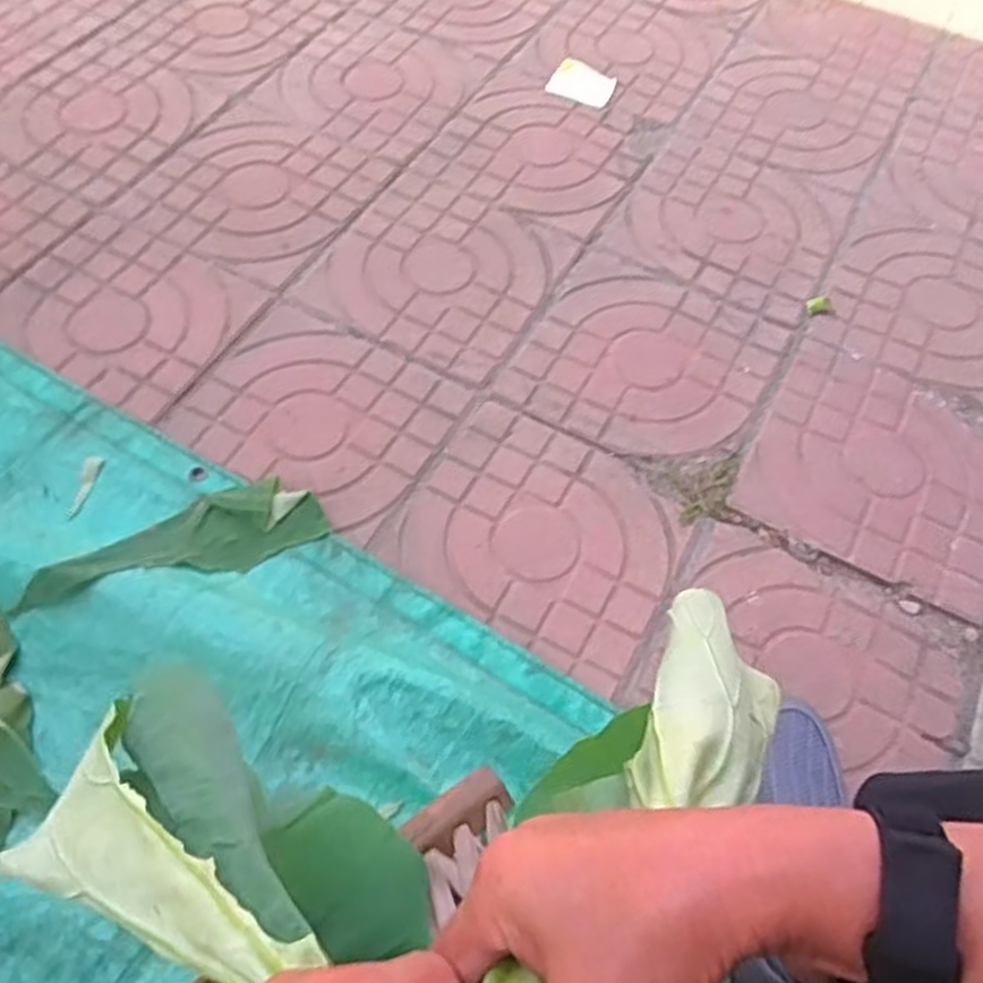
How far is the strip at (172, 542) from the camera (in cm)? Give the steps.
Endpoints: (10, 612), (331, 531)
Actual span ≈ 34.6 cm
Span in the image = √((331 - 10)² + (612 - 531)²) = 331 px
Focal length ≈ 860 px
Depth = focal length · actual span / span in the image = 860 · 34.6 / 331 = 89.9 cm
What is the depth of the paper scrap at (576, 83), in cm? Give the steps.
Endpoints: (551, 74), (612, 95)
Actual span ≈ 10.3 cm
Span in the image = √((612 - 551)² + (95 - 74)²) = 65 px
Depth = focal length · actual span / span in the image = 860 · 10.3 / 65 = 136.3 cm
